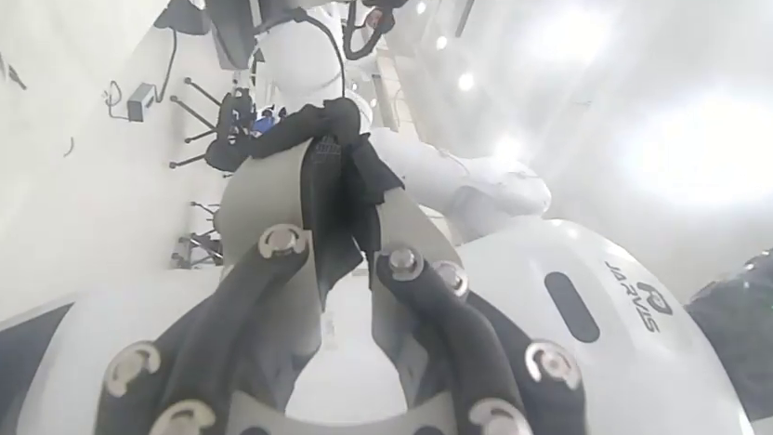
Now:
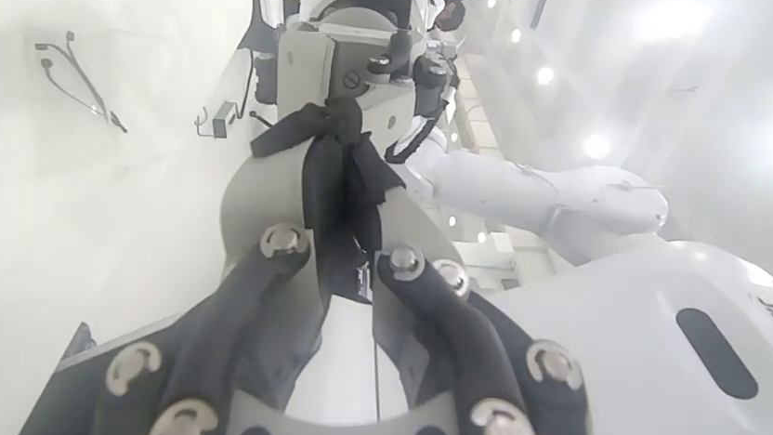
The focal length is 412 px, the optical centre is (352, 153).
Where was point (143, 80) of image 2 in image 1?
[48, 36]
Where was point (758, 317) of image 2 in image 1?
[605, 278]
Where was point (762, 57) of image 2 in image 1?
[642, 78]
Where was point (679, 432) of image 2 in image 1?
hidden
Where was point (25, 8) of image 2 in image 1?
out of view
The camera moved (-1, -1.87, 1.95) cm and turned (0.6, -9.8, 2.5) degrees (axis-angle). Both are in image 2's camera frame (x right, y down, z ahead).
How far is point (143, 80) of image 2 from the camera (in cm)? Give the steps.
Match in image 1: (48, 36)
Lens distortion: small
With the camera's turn undone = (48, 36) rotated by (-0.6, 9.8, -2.5) degrees = (142, 63)
Parallax in y = 63 − 80 = -17 px
Pixels from centre = 63 − 153 = -90 px
Depth = (focal length × move down − pixels from centre × move ahead) / parallax = (412 × (-1.87) − (-90) × 1.95) / (-17) = (-770.44 − (-175.5)) / (-17) = -594.94 / (-17) = 35.0 cm
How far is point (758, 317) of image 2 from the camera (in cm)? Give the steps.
Match in image 1: (605, 278)
Lens distortion: small
With the camera's turn undone = (605, 278) rotated by (-0.6, 9.8, -2.5) degrees = (722, 286)
Parallax in x = 722 − 758 = -36 px
Pixels from centre = 722 − 352 = 370 px
Depth = (focal length × move right − pixels from centre × move ahead) / parallax = (412 × (-1) − 370 × 1.95) / (-36) = (-412 − 721.5) / (-36) = -1133.5 / (-36) = 31.5 cm
